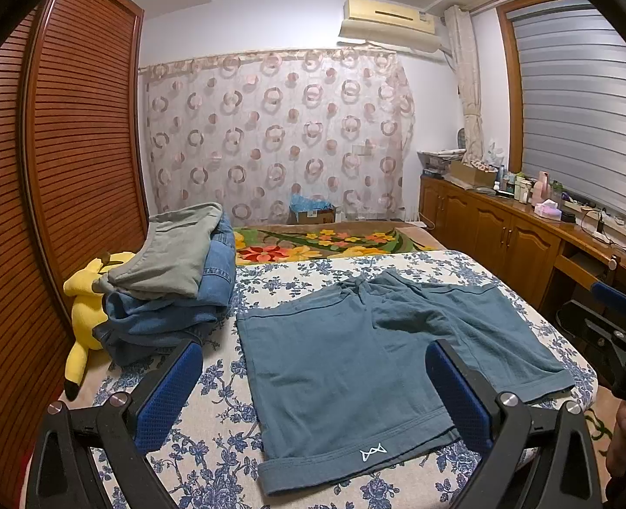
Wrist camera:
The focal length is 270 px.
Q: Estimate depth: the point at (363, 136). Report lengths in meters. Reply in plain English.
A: Roughly 2.06 m.
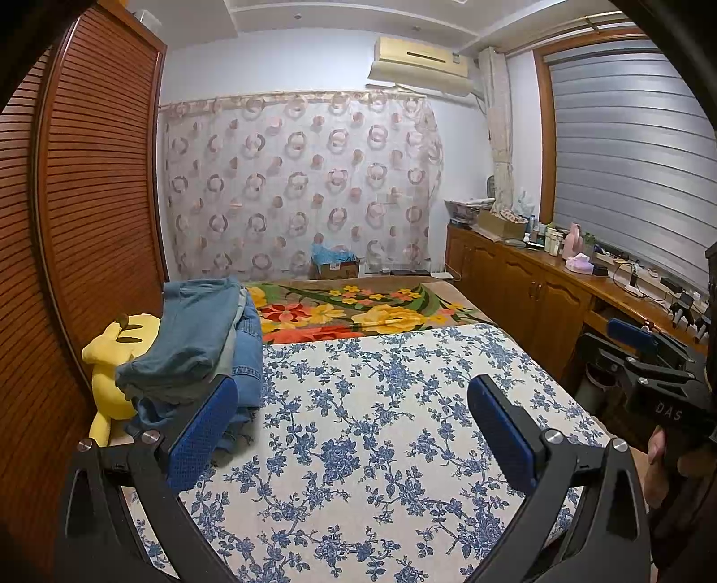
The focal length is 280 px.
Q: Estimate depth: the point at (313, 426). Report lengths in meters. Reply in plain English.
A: Roughly 0.35 m.
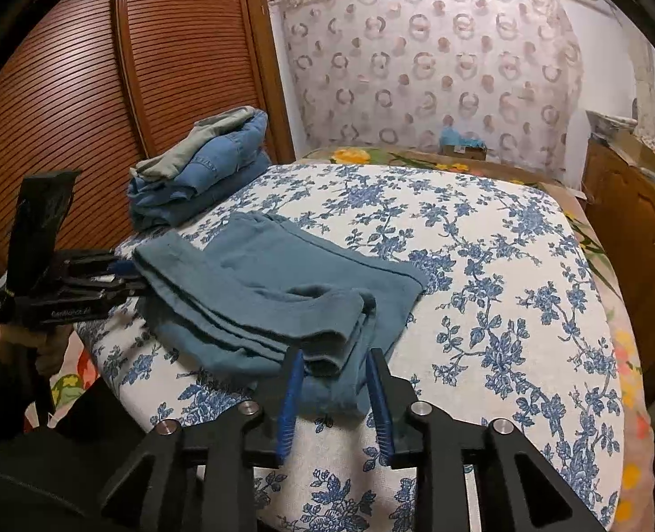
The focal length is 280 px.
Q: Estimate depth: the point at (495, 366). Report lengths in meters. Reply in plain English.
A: Roughly 0.15 m.
